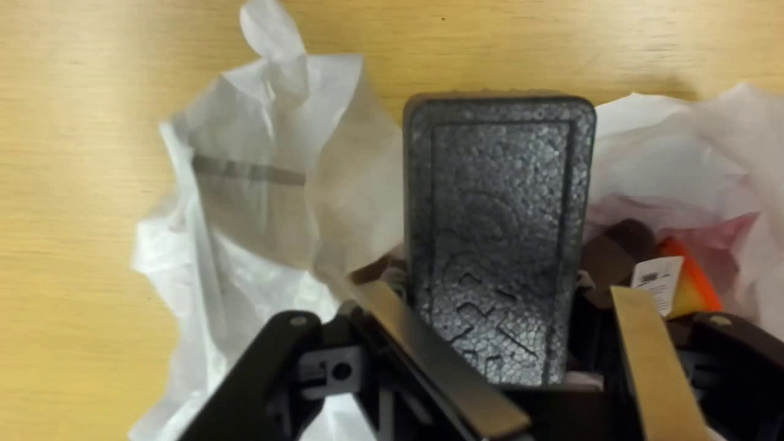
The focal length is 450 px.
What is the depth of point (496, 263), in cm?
13.3
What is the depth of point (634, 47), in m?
0.26
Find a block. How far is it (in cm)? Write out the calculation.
Position in the image: (500, 215)
Endpoints: (405, 240), (580, 240)
Size in pixels = 580 − 405 = 175 px
True size ≈ 5.0 cm
Distance from the camera = focal length × true size / size in pixels = 450 × 5.0 / 175 = 12.9 cm
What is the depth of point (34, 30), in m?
0.28
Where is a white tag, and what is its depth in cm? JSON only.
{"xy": [659, 278], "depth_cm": 27.0}
